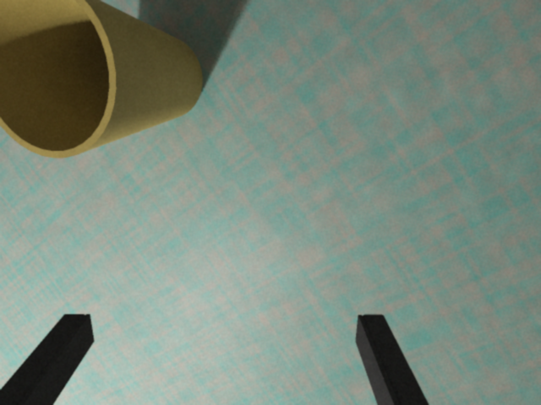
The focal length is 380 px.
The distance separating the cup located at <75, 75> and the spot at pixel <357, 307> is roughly 21 centimetres.
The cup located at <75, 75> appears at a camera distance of 20 centimetres.
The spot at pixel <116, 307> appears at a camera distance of 31 centimetres.
